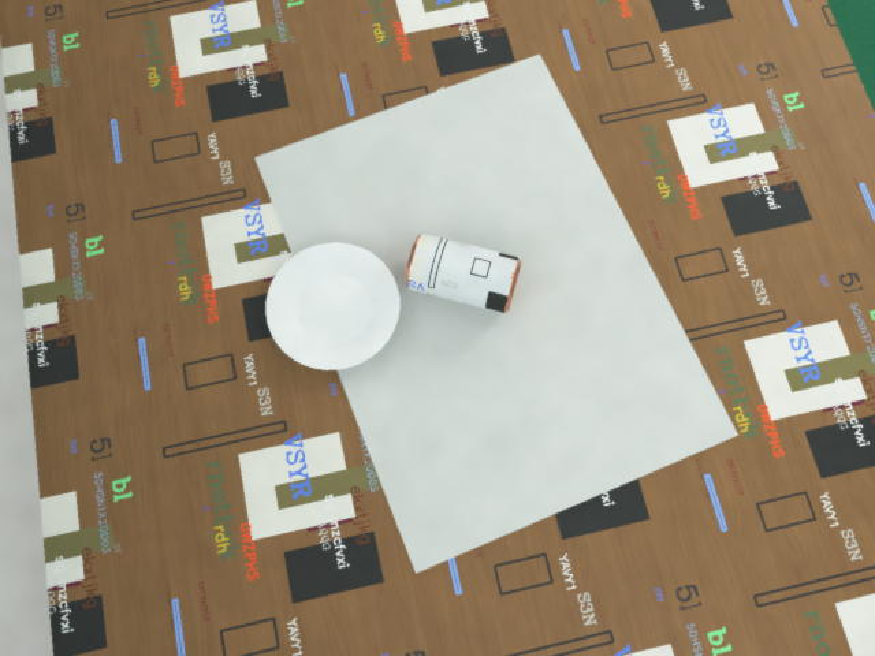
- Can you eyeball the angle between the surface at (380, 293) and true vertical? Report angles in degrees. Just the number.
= 67
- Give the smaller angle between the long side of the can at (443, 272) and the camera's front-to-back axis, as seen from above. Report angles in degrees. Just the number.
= 74
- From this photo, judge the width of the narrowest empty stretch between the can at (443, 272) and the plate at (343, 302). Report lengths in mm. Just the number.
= 11
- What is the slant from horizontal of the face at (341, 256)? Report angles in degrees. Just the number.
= 21
